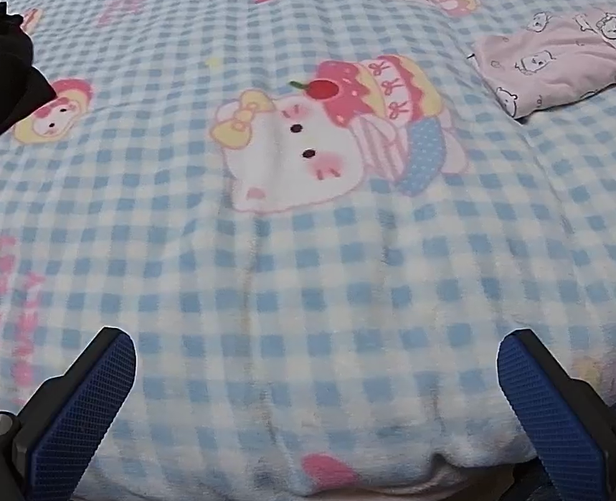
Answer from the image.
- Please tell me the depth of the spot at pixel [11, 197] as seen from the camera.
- 32.9 cm
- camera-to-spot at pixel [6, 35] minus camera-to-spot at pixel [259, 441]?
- 26.6 cm
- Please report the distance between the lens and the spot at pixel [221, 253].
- 26.1 cm
